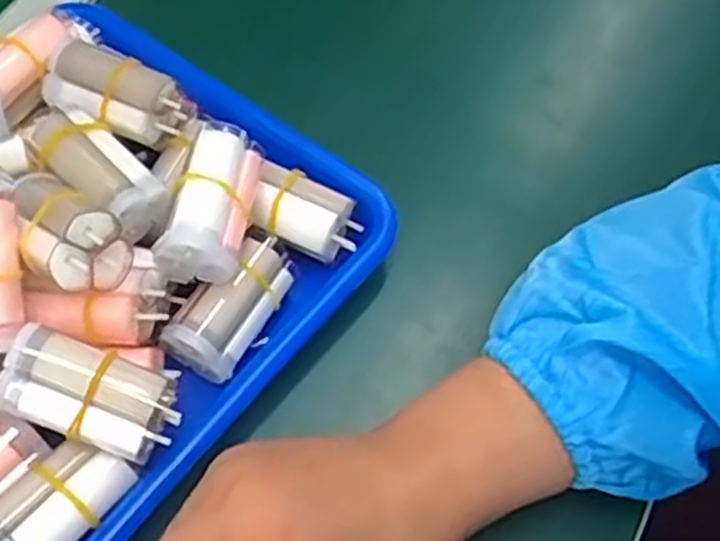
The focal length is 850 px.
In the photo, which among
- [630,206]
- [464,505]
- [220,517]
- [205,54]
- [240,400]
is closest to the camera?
[220,517]

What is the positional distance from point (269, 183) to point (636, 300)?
17.4 centimetres

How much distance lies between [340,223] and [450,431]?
115mm

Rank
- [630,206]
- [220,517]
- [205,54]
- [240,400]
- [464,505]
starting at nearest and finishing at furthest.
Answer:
[220,517] → [464,505] → [240,400] → [630,206] → [205,54]

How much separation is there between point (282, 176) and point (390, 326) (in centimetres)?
9.2

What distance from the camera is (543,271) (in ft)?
1.215

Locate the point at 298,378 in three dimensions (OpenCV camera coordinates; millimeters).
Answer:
(-30, 52, 412)

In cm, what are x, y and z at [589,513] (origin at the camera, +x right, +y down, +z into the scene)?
(9.7, 10.3, 37.1)

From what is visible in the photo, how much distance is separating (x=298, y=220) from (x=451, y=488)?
14.4 centimetres

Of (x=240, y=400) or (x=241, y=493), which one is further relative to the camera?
(x=240, y=400)

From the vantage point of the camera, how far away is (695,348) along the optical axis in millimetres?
336

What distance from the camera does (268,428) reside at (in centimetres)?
39.7

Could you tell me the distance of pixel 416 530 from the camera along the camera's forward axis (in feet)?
1.035

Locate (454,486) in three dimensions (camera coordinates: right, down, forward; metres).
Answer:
(0.035, 0.082, 0.328)

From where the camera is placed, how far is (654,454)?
336 millimetres

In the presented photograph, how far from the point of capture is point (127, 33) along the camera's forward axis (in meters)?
0.469

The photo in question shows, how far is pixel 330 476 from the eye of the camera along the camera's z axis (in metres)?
0.309

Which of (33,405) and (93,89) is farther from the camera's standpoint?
(93,89)

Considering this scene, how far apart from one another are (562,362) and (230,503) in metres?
0.141

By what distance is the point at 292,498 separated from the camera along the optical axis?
29.6 centimetres

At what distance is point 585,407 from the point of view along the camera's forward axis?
13.31 inches

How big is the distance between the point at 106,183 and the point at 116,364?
0.082 metres

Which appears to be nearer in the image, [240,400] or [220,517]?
[220,517]
